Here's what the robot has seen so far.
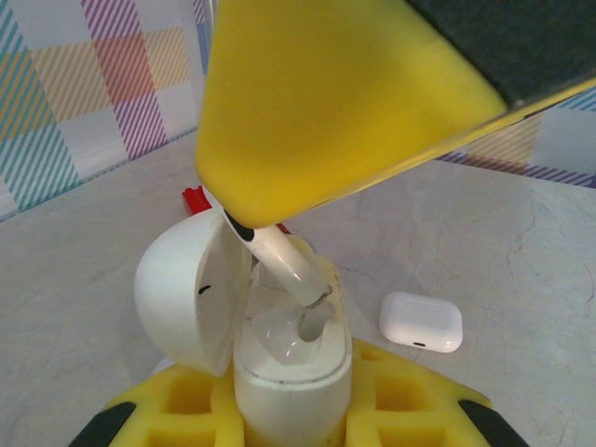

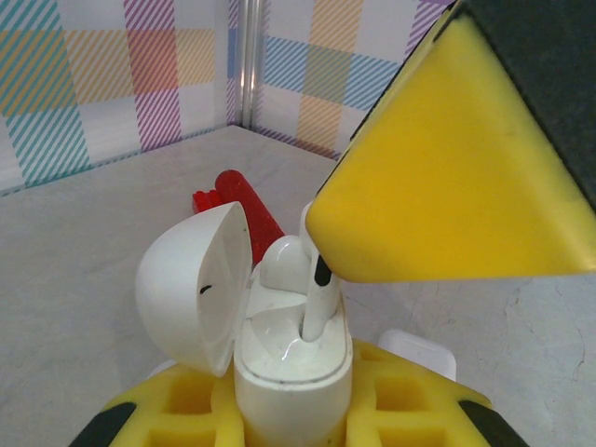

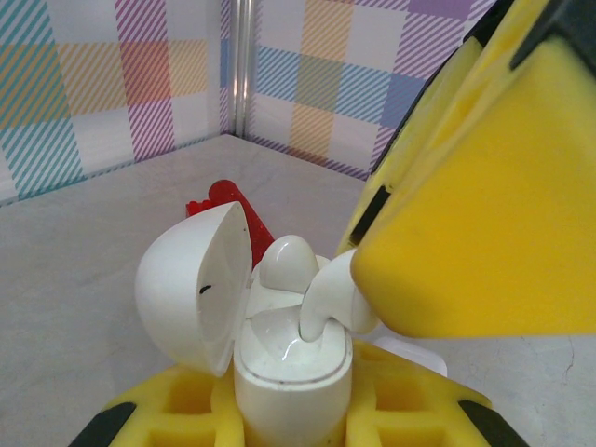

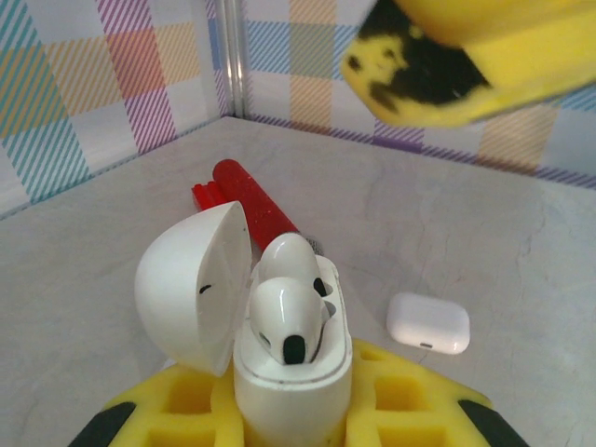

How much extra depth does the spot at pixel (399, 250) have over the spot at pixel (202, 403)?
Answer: approximately 0.301 meters
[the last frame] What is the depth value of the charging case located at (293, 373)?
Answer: approximately 0.053 meters
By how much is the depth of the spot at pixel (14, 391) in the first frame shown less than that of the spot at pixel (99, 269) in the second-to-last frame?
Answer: 0.106 meters
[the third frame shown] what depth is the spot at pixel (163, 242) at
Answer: approximately 0.063 meters
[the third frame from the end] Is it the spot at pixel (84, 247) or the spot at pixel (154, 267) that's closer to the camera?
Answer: the spot at pixel (154, 267)
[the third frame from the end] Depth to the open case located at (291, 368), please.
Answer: approximately 0.054 meters
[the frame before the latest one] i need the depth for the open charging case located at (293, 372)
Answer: approximately 0.054 meters
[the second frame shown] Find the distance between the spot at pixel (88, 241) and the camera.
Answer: approximately 0.368 meters
